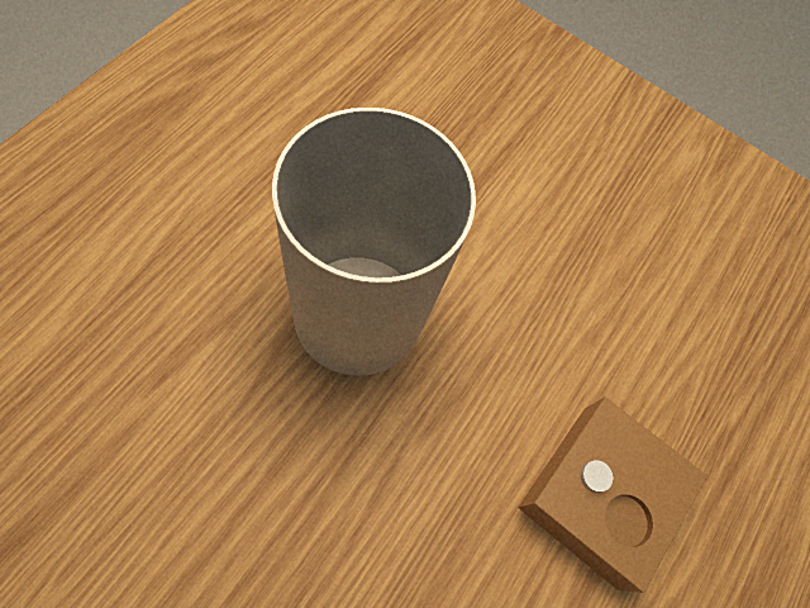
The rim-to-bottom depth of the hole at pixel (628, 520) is 9 mm.
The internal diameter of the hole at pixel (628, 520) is 38 mm.
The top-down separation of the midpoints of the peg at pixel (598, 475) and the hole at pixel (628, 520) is 39 mm.
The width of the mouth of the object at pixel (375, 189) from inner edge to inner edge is 115 mm.
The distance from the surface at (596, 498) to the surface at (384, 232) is 269 mm.
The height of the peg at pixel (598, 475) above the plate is 7 mm.
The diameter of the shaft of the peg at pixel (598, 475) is 23 mm.
